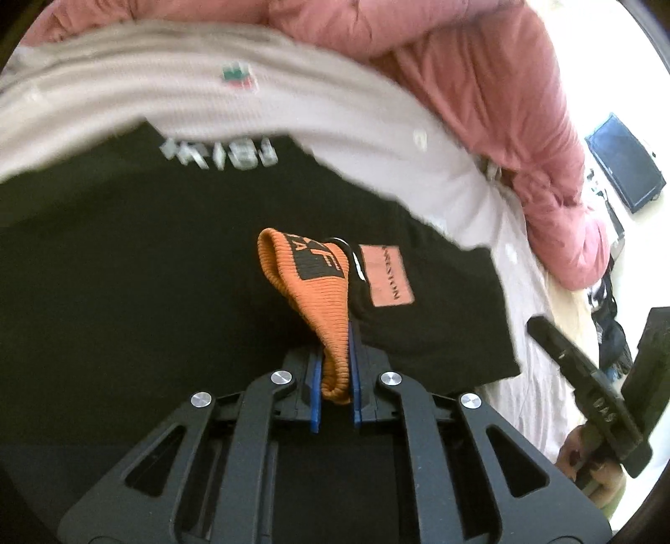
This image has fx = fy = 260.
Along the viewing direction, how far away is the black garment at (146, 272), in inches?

Close to 4.4in.

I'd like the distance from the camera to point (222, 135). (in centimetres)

It's about 18.2cm away.

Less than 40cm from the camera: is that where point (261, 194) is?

yes

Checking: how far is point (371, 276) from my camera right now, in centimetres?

The camera is 18.2cm from point (371, 276).

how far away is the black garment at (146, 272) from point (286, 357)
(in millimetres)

~91mm

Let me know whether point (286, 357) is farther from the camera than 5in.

no

